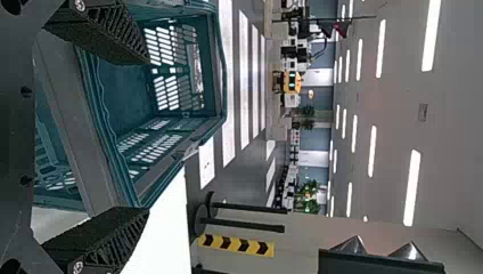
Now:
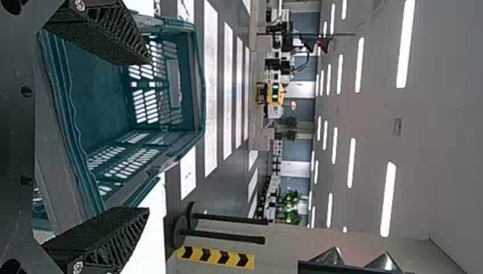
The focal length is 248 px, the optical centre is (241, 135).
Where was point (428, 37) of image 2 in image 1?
[460, 14]
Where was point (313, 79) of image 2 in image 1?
[331, 66]
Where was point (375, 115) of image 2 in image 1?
[398, 101]
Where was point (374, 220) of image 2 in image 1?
[397, 210]
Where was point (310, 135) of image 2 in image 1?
[328, 124]
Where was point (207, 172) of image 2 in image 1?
[226, 163]
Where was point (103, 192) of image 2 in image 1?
[131, 175]
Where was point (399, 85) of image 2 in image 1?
[424, 67]
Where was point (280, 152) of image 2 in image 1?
[298, 142]
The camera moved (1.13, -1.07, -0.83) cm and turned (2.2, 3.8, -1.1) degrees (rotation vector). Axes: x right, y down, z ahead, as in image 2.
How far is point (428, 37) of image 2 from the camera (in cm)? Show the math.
Same point in image 1: (460, 14)
Lens distortion: small
Corrected for the turn = (460, 14) rotated by (-2.2, -3.8, 1.1) degrees = (431, 35)
Parallax in x = 431 - 428 = 3 px, too small to triangulate
Estimated depth ~ 298.5 cm
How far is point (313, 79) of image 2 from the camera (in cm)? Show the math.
Same point in image 1: (331, 66)
Lens distortion: small
Corrected for the turn = (331, 66) rotated by (-2.2, -3.8, 1.1) degrees = (313, 79)
Parallax in x = 313 - 313 = 0 px, too small to triangulate
Estimated depth ~ 1246.0 cm
